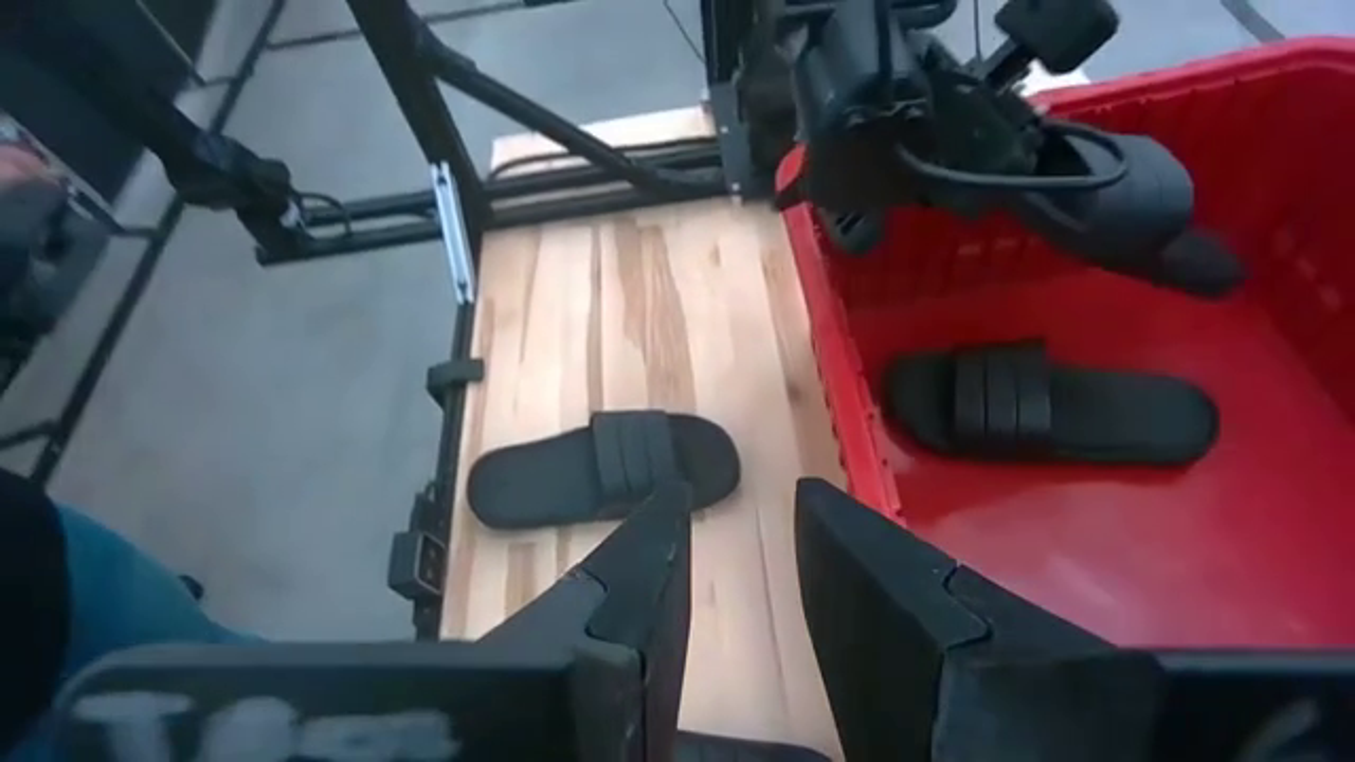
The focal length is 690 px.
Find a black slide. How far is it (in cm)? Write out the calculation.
Pixel: (576, 477)
Edge pixels: (468, 484), (736, 449)
Apparent size = sqrt((736 - 468)^2 + (484 - 449)^2) = 270 px
Actual size: about 23.9 cm
Depth = focal length * actual size / apparent size = 690 * 23.9 / 270 = 61.1 cm
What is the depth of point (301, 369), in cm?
186.4
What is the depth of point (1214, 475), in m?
0.549
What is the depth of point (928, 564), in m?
0.075
